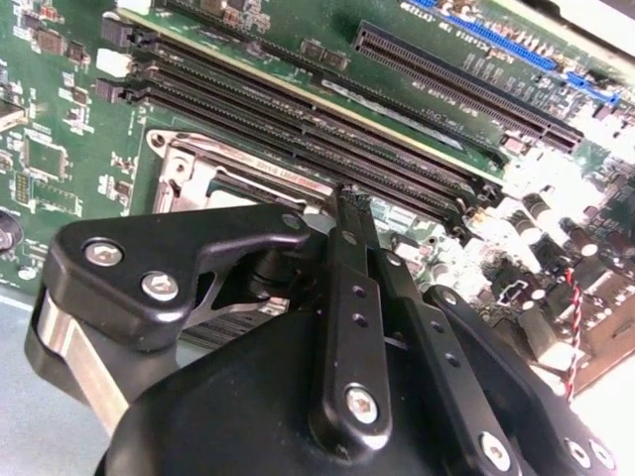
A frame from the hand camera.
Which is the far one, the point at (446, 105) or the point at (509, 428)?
the point at (446, 105)
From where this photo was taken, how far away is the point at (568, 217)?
16.9 cm
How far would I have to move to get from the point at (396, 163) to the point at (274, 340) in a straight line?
10.3 cm
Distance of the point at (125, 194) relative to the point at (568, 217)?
19.6 cm
